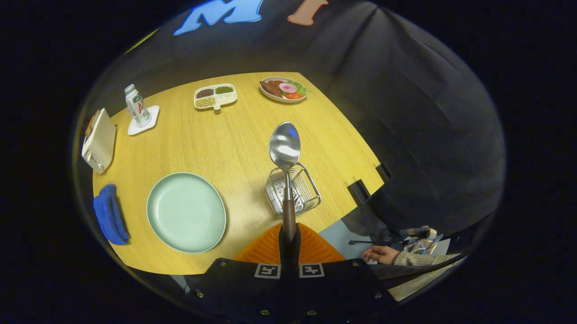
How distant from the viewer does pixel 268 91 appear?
0.501 meters

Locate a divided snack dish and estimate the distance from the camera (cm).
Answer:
(215, 96), 43.5 cm

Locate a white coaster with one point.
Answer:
(154, 114)

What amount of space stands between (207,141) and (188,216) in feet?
0.778

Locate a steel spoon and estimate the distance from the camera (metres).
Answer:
[285, 148], 0.154 metres

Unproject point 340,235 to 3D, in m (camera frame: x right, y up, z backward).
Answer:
(0.391, -0.662, -1.003)

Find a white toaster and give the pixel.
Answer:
(99, 141)

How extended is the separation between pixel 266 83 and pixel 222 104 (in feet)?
0.724

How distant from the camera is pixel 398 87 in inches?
17.63

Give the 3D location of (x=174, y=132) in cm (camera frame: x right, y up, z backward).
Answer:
(-36.5, 11.3, -32.4)

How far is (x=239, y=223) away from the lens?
0.280 m

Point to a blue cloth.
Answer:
(109, 215)

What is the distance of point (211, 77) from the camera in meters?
0.512

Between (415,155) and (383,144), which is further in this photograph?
(383,144)

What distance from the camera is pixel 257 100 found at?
50.7 cm

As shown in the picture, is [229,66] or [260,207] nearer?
[260,207]

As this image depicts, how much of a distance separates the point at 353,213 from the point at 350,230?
0.183 meters

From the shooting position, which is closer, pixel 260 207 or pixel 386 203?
pixel 260 207

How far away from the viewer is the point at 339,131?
1.796 ft

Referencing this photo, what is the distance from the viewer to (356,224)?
41.23 inches

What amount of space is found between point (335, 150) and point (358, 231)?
0.995m

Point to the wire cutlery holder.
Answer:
(306, 193)

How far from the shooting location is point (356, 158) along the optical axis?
19.62 inches
